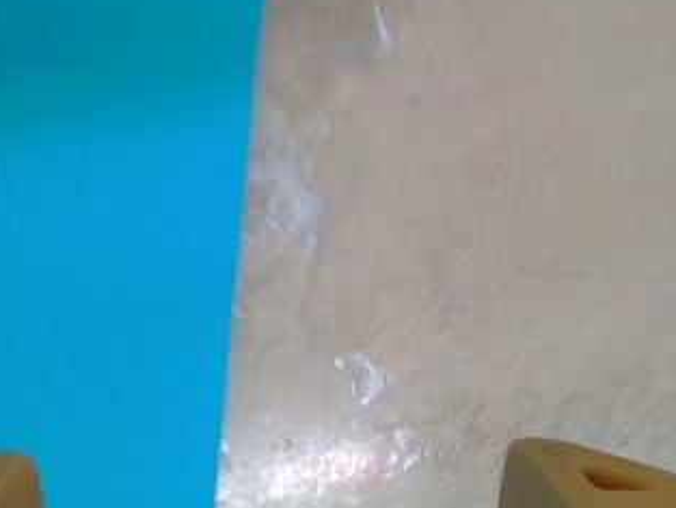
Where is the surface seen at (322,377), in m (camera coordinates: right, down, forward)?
(-0.004, 0.027, 0.192)

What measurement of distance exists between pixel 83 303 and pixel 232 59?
2.25 inches

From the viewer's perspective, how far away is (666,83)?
8.90 inches

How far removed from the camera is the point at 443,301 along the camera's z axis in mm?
204

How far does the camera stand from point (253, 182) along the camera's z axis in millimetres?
176

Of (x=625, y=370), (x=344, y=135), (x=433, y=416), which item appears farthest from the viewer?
(x=625, y=370)

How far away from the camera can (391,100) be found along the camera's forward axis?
188 mm

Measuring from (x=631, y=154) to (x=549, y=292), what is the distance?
4.3 centimetres

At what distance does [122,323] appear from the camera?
167mm

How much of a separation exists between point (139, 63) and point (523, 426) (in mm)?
133

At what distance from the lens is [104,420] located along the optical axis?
169 millimetres

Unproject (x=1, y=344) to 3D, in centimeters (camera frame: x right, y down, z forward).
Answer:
(-6.4, 1.7, 15.7)

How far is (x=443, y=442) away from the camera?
212 millimetres

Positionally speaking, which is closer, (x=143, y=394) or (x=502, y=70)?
(x=143, y=394)

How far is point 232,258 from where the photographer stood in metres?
0.176

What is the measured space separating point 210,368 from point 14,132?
0.208 feet

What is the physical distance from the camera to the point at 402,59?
187 millimetres

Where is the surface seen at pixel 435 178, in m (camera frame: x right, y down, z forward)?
(0.022, -0.018, 0.197)

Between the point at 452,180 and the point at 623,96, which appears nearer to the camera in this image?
the point at 452,180

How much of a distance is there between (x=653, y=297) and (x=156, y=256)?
0.139m

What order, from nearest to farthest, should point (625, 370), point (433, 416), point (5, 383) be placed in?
point (5, 383) < point (433, 416) < point (625, 370)

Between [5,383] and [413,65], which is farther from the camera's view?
[413,65]

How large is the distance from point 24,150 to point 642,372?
0.173 m
